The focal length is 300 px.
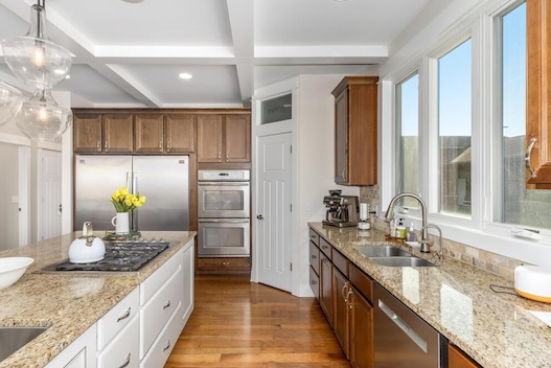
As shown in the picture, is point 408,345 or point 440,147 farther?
point 440,147

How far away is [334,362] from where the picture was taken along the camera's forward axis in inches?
91.0

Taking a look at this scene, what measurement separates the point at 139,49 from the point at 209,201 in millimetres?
2193

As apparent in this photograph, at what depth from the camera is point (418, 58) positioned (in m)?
2.47

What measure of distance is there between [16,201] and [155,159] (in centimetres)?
287

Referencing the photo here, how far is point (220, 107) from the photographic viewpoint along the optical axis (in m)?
4.77

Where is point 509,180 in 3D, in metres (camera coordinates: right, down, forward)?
(1.23, -0.02, 1.69)

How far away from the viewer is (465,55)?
2.04 metres

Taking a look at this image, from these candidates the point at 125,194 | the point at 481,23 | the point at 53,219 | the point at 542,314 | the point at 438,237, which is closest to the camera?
the point at 542,314

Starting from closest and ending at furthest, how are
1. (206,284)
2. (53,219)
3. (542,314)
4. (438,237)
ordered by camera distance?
(542,314)
(438,237)
(206,284)
(53,219)

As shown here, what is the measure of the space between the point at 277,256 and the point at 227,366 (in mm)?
1785

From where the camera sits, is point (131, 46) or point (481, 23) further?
point (131, 46)

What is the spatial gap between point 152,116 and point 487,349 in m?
4.45

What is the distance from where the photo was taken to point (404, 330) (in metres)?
1.36

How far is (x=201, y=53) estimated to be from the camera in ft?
9.20

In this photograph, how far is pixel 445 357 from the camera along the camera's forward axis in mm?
1077

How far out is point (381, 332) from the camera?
1596mm

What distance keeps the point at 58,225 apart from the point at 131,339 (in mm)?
5409

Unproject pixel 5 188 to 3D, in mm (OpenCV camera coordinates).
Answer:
(-4723, 82, 4896)

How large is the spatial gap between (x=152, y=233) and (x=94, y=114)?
2.54 metres

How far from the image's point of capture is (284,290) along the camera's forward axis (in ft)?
12.4

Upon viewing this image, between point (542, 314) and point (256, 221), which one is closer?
point (542, 314)

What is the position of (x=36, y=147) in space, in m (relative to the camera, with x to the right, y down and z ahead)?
(-4.19, -0.63, 4.93)
